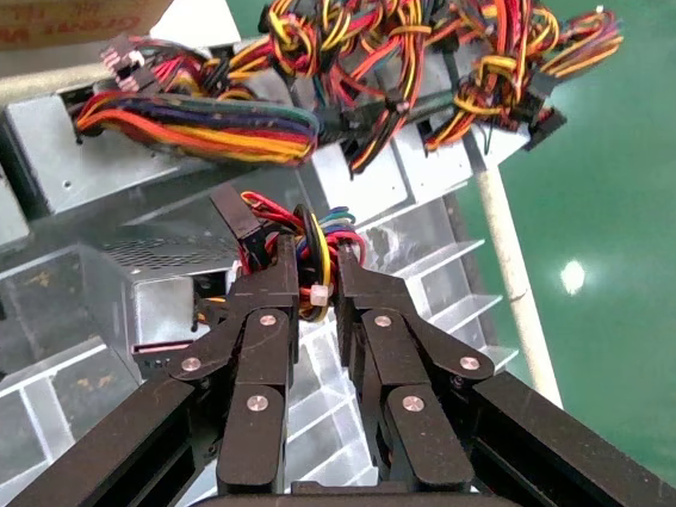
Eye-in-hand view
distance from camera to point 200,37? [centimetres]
63 cm
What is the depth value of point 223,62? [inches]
12 in
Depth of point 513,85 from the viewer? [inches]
16 in
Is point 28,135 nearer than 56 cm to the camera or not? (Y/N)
Y
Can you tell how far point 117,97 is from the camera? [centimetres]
25 cm
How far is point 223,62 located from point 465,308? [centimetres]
48 cm
